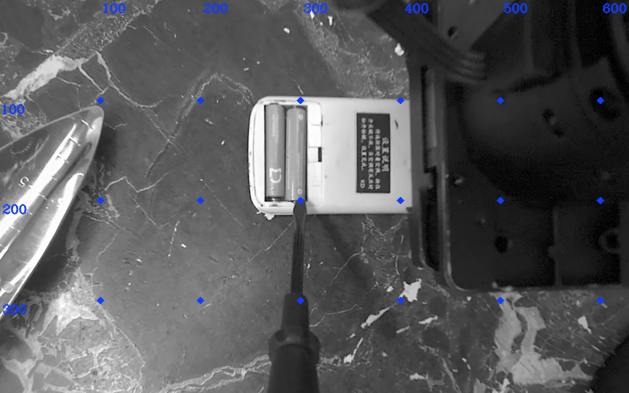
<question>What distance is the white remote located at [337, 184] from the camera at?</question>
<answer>That's 0.205 metres.</answer>
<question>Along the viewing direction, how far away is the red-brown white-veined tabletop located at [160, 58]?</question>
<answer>The depth is 0.225 metres.</answer>
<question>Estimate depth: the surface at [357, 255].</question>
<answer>Its depth is about 0.216 metres.</answer>
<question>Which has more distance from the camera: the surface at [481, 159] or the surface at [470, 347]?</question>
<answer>Farther: the surface at [470, 347]</answer>
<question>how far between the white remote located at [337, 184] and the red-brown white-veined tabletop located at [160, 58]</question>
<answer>Best guess: 0.118 metres.</answer>
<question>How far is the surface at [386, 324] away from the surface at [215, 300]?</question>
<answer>My estimate is 0.089 metres.</answer>
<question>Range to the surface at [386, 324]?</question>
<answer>Roughly 0.210 metres.</answer>
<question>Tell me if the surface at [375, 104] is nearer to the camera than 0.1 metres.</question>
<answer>Nope</answer>
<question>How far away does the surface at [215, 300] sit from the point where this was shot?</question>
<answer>Close to 0.201 metres.</answer>
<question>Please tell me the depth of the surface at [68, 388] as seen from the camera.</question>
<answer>I'd estimate 0.183 metres.</answer>
